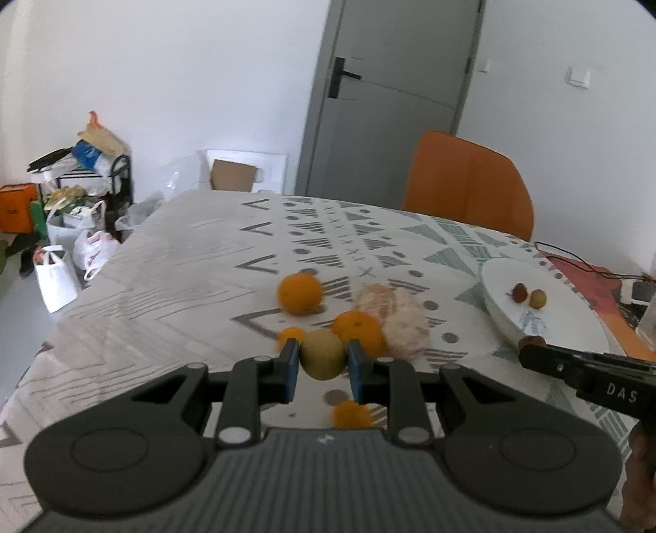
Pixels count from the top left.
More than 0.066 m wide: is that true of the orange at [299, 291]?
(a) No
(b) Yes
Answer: a
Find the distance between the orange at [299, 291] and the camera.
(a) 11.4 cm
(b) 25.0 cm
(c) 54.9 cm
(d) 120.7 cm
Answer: b
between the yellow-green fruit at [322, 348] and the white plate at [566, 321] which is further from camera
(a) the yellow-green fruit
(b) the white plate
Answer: b
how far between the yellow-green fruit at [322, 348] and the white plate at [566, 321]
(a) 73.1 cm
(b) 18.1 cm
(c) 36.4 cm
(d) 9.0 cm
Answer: c
